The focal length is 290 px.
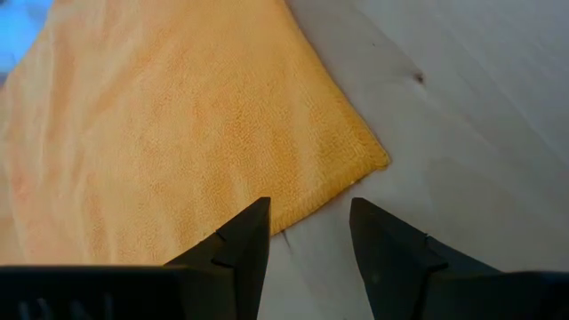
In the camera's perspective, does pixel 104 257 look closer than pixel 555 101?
No

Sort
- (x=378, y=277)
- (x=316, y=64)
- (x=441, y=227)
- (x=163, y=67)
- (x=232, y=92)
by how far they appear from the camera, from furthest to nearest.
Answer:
(x=163, y=67)
(x=232, y=92)
(x=316, y=64)
(x=441, y=227)
(x=378, y=277)

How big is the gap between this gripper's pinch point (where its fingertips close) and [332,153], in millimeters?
33

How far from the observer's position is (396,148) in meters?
0.118

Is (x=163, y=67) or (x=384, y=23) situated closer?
(x=384, y=23)

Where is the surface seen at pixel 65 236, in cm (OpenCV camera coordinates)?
(-18.4, 6.0, 23.6)

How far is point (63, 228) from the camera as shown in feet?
0.782

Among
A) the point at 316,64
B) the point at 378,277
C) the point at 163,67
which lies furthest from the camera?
the point at 163,67

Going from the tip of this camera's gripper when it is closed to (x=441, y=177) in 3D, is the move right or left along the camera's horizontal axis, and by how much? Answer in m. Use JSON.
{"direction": "right", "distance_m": 0.049}

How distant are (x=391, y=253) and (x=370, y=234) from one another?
0.013 metres

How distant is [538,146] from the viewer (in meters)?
0.096

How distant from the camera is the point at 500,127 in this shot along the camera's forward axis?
10.1cm

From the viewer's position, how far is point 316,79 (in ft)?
0.453

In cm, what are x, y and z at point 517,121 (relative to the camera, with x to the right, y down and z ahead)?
(8.0, -1.5, 9.9)

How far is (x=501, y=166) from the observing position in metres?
0.100

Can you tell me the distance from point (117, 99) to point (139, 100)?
2.7cm

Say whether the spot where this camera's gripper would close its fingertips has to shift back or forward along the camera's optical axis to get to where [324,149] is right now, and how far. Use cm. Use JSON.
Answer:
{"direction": "forward", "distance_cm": 2.3}

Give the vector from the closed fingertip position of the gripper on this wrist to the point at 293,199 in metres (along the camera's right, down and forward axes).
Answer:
(-0.007, -0.002, 0.028)

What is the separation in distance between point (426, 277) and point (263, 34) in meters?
0.141

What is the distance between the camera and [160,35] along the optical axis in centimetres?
20.0

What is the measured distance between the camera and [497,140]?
0.102 meters

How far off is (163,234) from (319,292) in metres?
0.107

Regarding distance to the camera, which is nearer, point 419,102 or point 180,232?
point 419,102

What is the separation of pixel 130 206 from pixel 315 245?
139mm

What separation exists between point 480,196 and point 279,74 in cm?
10.4

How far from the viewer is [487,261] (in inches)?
3.91

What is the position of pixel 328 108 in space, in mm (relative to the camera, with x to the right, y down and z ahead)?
(19, -26, 133)
